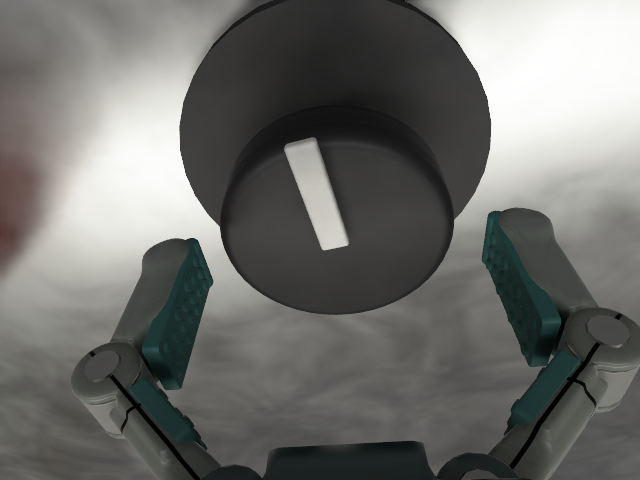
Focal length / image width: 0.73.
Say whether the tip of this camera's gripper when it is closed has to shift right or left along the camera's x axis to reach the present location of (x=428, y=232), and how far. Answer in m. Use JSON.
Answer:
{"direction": "right", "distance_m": 0.025}

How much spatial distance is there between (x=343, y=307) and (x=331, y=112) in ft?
0.207

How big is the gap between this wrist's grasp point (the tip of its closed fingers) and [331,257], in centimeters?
2.0

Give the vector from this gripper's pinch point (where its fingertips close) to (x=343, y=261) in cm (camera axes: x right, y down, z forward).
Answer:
(0.1, 0.5, 2.0)

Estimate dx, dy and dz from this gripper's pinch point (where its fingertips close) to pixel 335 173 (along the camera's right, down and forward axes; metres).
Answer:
(-0.002, -0.018, 0.001)

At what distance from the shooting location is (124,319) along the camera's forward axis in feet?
0.326

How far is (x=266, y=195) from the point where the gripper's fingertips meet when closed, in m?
0.024

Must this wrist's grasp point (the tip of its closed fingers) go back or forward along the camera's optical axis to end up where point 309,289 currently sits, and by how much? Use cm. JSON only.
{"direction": "forward", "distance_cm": 2.8}

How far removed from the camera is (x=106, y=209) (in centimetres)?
19.5

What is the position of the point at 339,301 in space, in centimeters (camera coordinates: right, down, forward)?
(0.6, 2.0, 15.2)

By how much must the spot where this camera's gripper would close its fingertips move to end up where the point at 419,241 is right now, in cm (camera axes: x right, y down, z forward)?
(2.3, -0.1, 1.5)

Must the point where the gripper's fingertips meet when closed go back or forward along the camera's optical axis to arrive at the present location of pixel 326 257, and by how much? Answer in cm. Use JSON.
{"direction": "forward", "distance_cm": 1.9}

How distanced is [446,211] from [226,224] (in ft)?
0.200

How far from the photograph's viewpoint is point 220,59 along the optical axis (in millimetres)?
147

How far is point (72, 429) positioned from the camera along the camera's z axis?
1.029 feet

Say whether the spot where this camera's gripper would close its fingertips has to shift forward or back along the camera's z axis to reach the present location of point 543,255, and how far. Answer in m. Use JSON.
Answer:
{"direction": "back", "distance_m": 0.022}

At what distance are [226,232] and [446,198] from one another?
62mm

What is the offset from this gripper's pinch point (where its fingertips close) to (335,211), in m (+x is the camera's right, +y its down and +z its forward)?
(-0.002, -0.009, 0.003)

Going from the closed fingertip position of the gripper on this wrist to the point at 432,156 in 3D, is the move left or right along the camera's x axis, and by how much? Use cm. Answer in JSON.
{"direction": "right", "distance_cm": 2.6}

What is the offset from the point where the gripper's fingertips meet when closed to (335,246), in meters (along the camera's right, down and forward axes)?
(-0.001, 0.000, 0.011)
